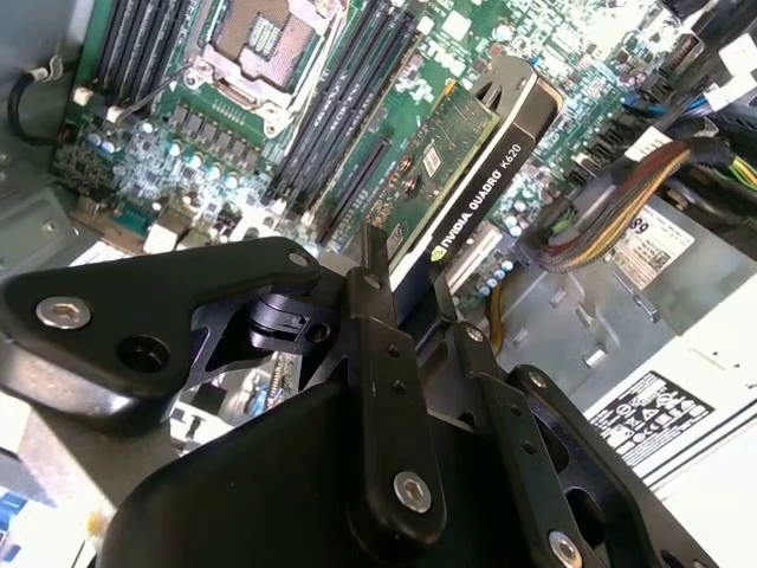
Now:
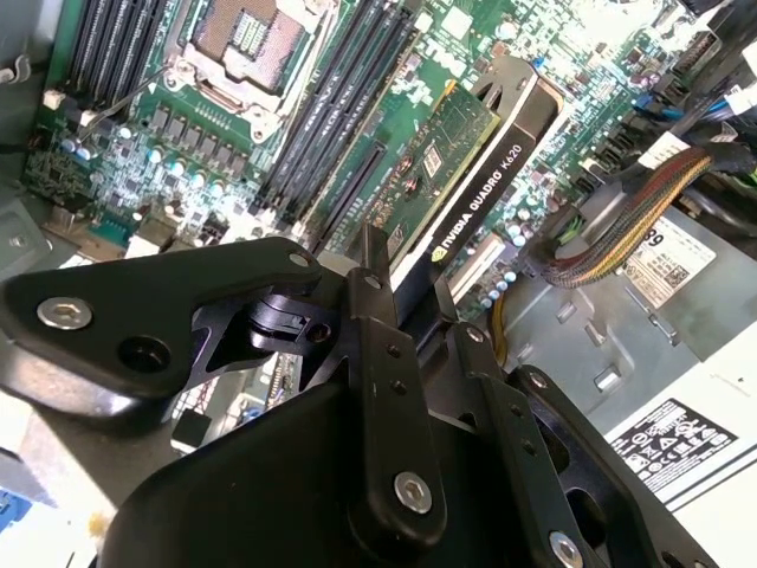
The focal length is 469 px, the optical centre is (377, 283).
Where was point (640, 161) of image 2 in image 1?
[627, 154]
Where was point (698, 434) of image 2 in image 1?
[678, 406]
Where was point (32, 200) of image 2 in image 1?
[59, 191]
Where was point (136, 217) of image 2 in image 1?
[155, 207]
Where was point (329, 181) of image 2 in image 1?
[336, 174]
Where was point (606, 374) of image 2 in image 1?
[593, 352]
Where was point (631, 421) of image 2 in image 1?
[615, 393]
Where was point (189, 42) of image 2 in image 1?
[208, 43]
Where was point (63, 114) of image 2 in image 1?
[90, 110]
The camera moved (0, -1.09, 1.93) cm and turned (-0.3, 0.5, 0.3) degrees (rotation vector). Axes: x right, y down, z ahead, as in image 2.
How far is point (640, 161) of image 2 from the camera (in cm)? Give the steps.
In image 1: (627, 154)
Lens distortion: small
Without the rotation = (627, 154) rotated by (0.3, -0.5, -0.3) degrees = (621, 151)
Disparity in x = 621 - 640 = -19 px
Pixels from centre = 621 - 377 = 244 px
Depth = (focal length · move right - pixels from centre · move ahead) / disparity = (469 · 0 - 244 · 1.93) / (-19) = (0 - 470.92) / (-19) = -470.92 / (-19) = 24.8 cm
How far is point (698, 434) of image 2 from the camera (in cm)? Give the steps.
In image 1: (678, 406)
Lens distortion: small
Without the rotation = (678, 406) rotated by (0.3, -0.5, -0.3) degrees = (672, 401)
Disparity in y = 401 - 434 = -33 px
Pixels from centre = 401 - 283 = 118 px
Depth = (focal length · move down - pixels from centre · move ahead) / disparity = (469 · (-1.09) - 118 · 1.93) / (-33) = (-511.21 - 227.74) / (-33) = -738.95 / (-33) = 22.4 cm
